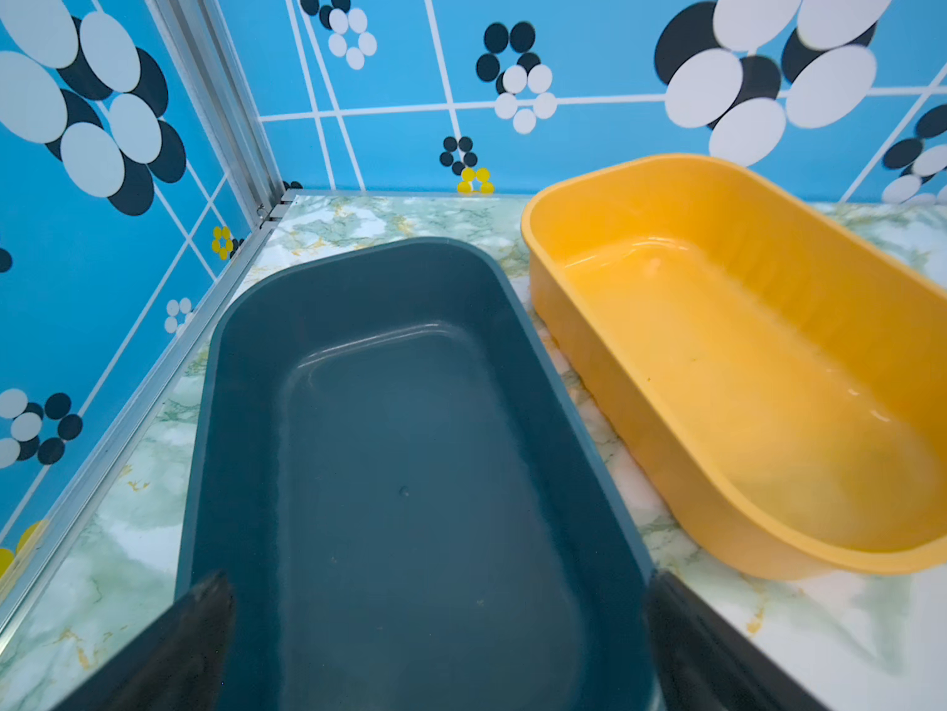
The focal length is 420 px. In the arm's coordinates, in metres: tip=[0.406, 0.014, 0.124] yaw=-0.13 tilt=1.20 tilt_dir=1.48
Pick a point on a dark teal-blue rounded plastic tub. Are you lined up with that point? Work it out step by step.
Dark teal-blue rounded plastic tub: pixel (243, 457)
Going straight down, the gripper lands at: (457, 673)
Gap right in the image ≈ -0.105 m
Gap up in the image ≈ 0.083 m
Image right, in the arm's axes = (cos(yaw), sin(yaw)) = (cos(-0.13), sin(-0.13)) = (0.992, -0.130)
Image up, in the arm's axes = (-sin(yaw), cos(yaw)) = (0.130, 0.992)
Move = gap right × image right + gap up × image up = -0.105 × (0.992, -0.130) + 0.083 × (0.130, 0.992) = (-0.093, 0.096) m
New position = tip + move = (0.406, 0.014) + (-0.093, 0.096) = (0.313, 0.110) m
Length of the move = √((-0.093)² + 0.096²) = 0.134 m
Lined up (within 0.02 m)? 0.134 ≥ 0.02, so no
